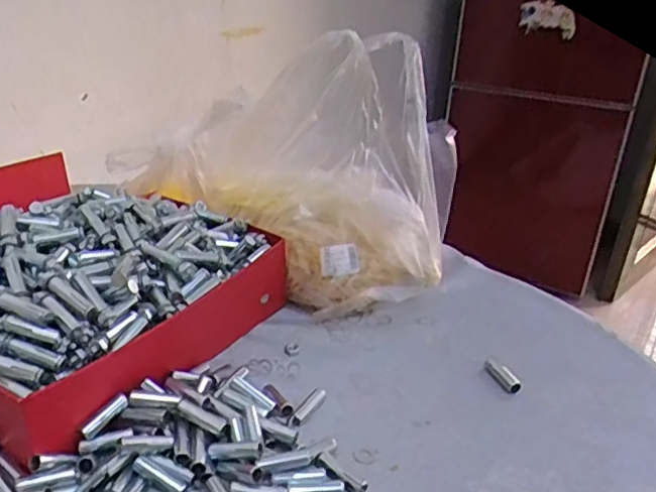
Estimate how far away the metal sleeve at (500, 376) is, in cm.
55.1
